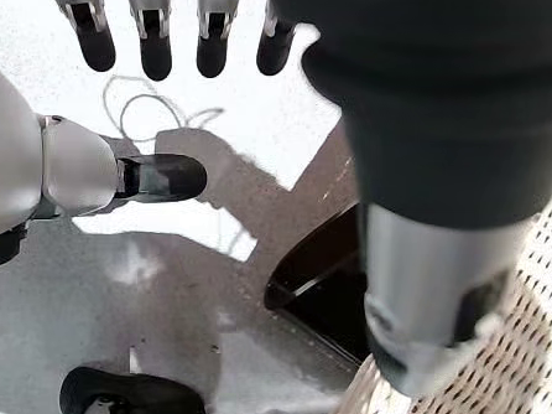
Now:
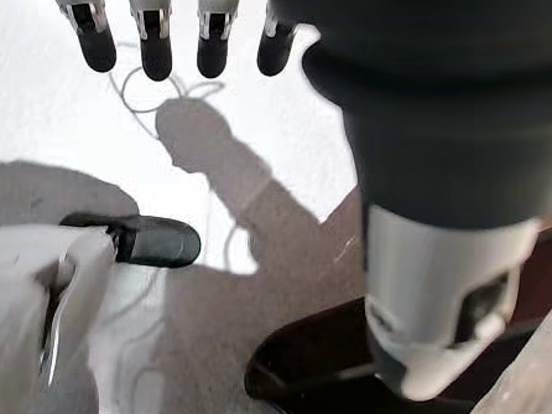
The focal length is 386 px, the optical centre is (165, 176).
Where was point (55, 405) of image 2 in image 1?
[84, 350]
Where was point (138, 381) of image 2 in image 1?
[160, 317]
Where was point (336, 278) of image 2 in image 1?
[341, 196]
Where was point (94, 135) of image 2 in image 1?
[93, 85]
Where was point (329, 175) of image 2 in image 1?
hidden
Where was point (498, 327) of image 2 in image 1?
on the gripper
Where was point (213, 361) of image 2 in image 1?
[231, 290]
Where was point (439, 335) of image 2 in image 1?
on the gripper
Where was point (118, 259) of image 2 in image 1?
[129, 197]
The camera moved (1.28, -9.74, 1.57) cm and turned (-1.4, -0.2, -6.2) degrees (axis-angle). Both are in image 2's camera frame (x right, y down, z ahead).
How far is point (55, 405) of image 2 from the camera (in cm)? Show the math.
Match in image 1: (84, 350)
Lens distortion: small
Corrected for the turn = (84, 350) rotated by (1.4, 0.2, 6.2) degrees = (69, 329)
Parallax in y = 329 − 405 = -76 px
Pixels from centre = 329 − 176 = 153 px
Depth = (focal length × move down − pixels from centre × move ahead) / parallax = (386 × (-9.74) − 153 × 1.57) / (-76) = (-3759.64 − 240.21) / (-76) = -3999.85 / (-76) = 52.6 cm
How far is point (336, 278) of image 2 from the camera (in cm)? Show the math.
Match in image 1: (341, 196)
Lens distortion: small
Corrected for the turn = (341, 196) rotated by (1.4, 0.2, 6.2) degrees = (340, 206)
Parallax in y = 206 − 278 = -72 px
Pixels from centre = 206 − 176 = 30 px
Depth = (focal length × move down − pixels from centre × move ahead) / parallax = (386 × (-9.74) − 30 × 1.57) / (-72) = (-3759.64 − 47.1) / (-72) = -3806.74 / (-72) = 52.9 cm
